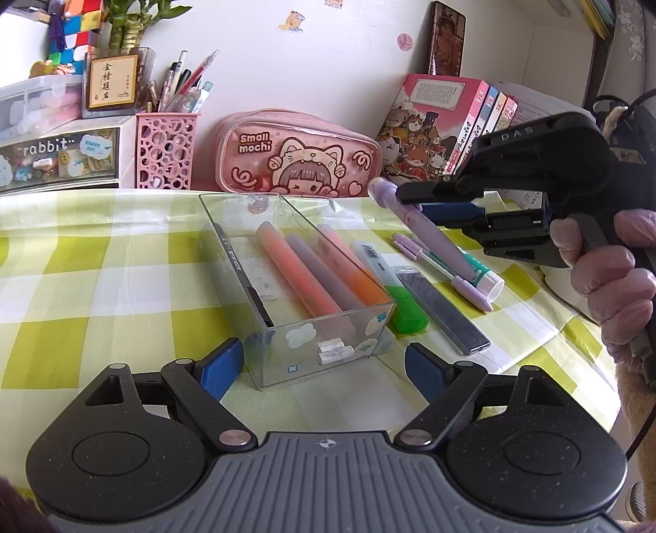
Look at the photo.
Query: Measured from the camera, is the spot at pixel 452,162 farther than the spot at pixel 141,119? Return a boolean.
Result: true
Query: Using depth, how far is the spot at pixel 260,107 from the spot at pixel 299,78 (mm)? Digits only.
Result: 70
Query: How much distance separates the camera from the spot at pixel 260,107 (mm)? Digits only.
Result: 371
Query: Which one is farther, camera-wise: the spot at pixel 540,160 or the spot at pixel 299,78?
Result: spot at pixel 299,78
